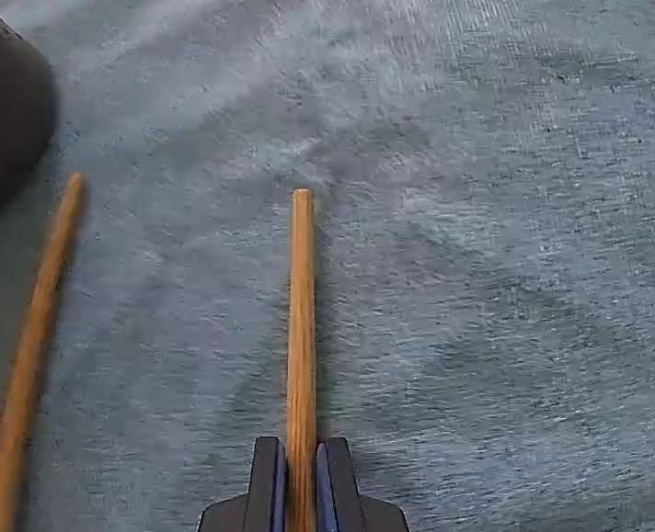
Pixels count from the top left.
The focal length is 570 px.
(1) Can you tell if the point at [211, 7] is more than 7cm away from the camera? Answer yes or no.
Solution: Yes.
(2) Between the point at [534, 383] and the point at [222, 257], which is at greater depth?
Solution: The point at [222, 257].
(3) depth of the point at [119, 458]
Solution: 13.8cm.
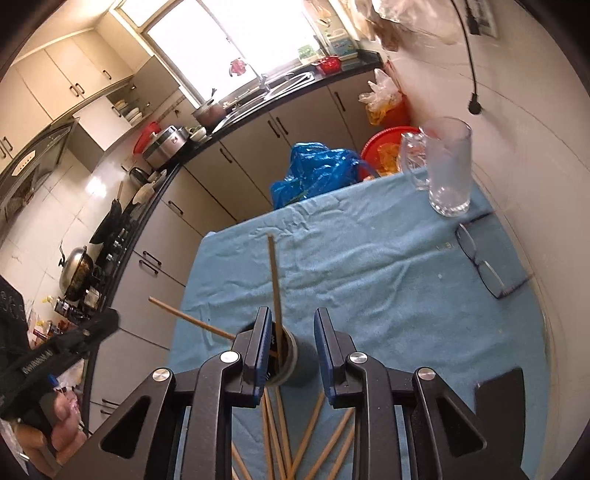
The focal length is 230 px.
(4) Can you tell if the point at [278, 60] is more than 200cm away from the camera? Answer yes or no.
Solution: No.
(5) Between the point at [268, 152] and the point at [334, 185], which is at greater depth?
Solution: The point at [268, 152].
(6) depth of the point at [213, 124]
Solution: 142.9cm.
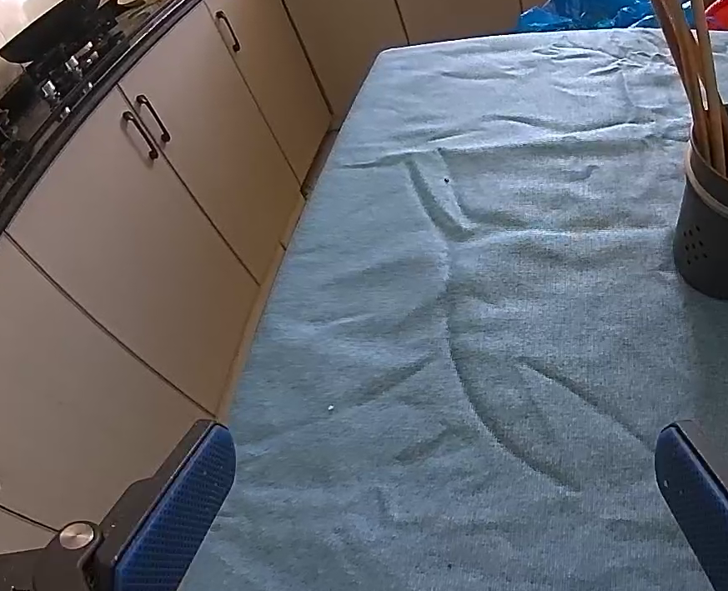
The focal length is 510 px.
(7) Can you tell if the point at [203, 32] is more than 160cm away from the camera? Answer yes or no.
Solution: No.
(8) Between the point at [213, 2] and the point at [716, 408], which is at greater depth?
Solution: The point at [213, 2].
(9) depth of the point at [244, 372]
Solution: 36.0cm.
